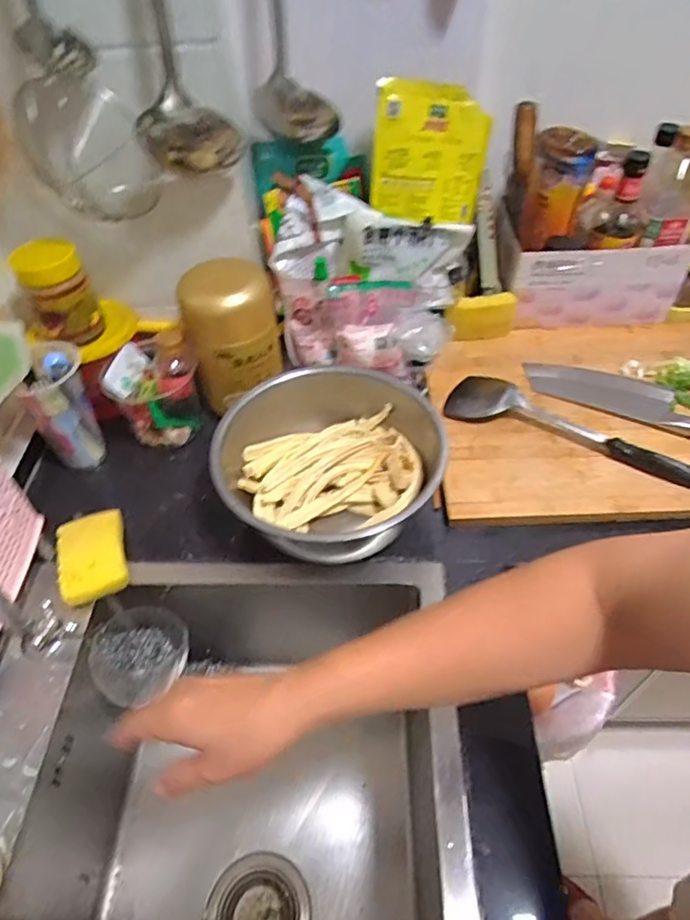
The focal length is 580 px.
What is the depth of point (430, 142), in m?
0.69
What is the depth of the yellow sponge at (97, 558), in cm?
64.3
